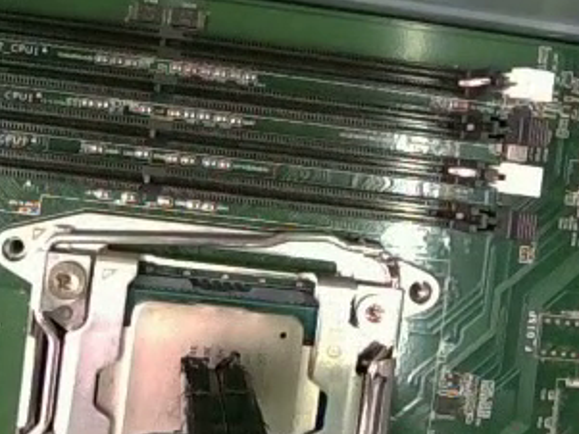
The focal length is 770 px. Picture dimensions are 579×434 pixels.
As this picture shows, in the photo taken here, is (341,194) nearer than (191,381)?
No

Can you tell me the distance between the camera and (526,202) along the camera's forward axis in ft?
0.583

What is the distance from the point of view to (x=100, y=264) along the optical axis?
16.7cm

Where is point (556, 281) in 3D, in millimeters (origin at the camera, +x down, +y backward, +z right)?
(15, -198, 64)

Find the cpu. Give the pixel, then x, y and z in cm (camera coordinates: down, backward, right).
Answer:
[152,344], at (2.8, -17.1, -3.1)

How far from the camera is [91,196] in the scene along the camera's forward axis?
17.1 centimetres

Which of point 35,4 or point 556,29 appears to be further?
point 556,29

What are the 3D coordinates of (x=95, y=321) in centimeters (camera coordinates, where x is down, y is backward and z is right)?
(2.3, -16.8, -4.3)

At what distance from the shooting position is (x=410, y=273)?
189 mm

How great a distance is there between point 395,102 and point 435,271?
0.042 m

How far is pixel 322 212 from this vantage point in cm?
18.2

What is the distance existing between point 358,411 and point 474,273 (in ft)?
0.142

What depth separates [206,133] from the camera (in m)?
0.173

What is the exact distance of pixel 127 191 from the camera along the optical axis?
17.1 cm

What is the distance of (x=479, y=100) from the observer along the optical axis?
0.182m

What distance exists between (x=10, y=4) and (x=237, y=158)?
6.3 cm

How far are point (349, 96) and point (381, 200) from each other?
0.025 metres
